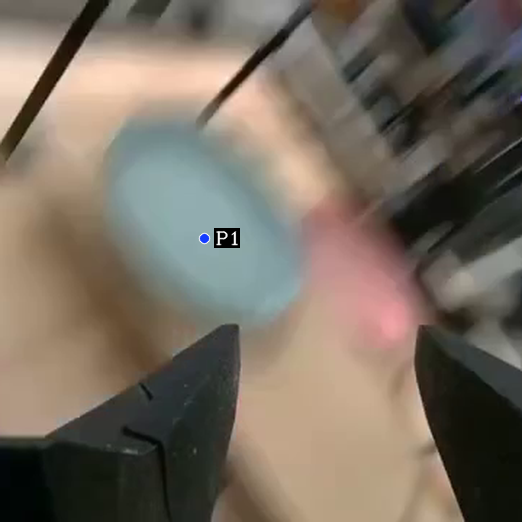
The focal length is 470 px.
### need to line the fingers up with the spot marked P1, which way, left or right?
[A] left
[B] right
[A] left

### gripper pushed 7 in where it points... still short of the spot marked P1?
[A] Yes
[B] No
[A] Yes

